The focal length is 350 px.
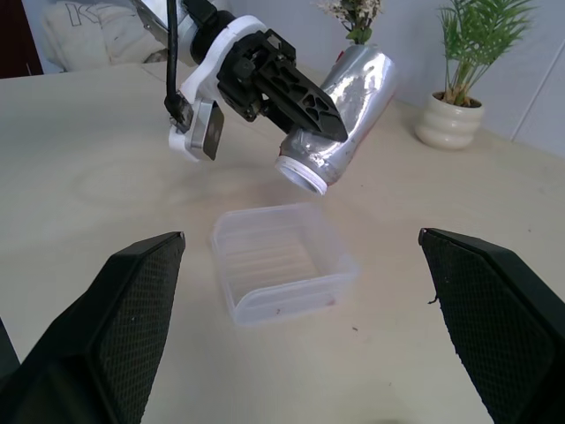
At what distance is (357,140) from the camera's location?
27.2 centimetres

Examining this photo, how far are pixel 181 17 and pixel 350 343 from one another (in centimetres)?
28.3

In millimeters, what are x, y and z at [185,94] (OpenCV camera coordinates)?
(-68, -84, 251)

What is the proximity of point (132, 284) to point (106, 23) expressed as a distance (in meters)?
1.412

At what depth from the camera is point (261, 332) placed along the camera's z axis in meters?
0.268

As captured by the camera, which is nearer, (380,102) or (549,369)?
(549,369)

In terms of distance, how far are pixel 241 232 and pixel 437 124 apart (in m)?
0.411

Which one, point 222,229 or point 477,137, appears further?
point 477,137

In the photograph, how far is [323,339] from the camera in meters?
0.269

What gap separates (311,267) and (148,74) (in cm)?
60.7

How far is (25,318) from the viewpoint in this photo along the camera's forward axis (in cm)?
25.7

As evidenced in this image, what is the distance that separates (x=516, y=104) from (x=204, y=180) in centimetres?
58.2

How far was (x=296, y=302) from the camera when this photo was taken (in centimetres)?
27.6

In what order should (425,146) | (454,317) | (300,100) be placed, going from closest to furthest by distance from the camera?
(454,317) → (300,100) → (425,146)

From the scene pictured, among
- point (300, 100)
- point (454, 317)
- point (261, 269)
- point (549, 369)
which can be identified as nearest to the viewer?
point (549, 369)

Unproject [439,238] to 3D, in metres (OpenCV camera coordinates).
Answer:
(0.043, 0.008, 0.093)

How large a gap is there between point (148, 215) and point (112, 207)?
0.042m

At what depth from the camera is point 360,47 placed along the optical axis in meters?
0.269

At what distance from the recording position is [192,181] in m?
0.427

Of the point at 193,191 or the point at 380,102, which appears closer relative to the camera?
the point at 380,102

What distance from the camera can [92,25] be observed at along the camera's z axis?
117.6 centimetres

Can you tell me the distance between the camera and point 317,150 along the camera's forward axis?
262 mm

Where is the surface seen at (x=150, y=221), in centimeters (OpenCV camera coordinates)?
(-13.3, 1.2, 35.9)
